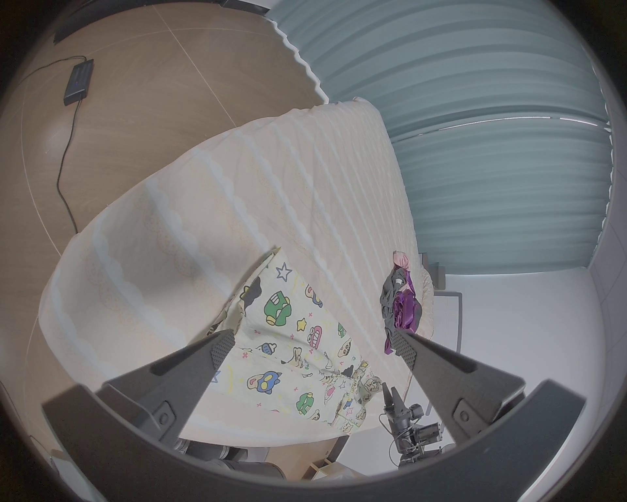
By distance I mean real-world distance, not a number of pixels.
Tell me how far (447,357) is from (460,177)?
1.69 meters

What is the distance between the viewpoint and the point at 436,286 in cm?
175.8

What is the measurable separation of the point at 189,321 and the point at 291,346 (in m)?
0.13

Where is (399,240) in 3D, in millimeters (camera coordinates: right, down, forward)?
(454, -59, 826)

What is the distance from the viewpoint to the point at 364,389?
390 millimetres

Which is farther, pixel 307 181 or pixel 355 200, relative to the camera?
pixel 355 200

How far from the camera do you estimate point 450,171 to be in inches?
42.62

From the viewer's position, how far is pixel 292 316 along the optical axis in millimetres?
243

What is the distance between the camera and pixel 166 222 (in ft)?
0.45

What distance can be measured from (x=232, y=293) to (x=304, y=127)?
1.142ft

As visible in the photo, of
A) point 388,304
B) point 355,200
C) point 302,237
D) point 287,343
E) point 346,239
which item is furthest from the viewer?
point 388,304

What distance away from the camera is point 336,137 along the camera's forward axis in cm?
40.2

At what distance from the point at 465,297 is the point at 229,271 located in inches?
91.01

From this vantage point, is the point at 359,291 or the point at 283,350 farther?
the point at 359,291

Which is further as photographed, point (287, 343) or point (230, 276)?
point (287, 343)

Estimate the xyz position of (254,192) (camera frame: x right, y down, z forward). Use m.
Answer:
(-0.081, -0.081, 0.219)

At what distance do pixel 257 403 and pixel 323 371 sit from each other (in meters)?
0.12

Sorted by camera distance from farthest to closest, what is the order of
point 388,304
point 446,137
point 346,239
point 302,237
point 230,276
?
point 446,137 → point 388,304 → point 346,239 → point 302,237 → point 230,276

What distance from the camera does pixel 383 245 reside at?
0.60 m

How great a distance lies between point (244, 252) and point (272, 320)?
0.316 ft

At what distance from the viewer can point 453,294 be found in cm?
158.7

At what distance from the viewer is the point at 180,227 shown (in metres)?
0.15

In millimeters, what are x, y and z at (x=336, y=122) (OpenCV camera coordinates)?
(67, -372, 414)
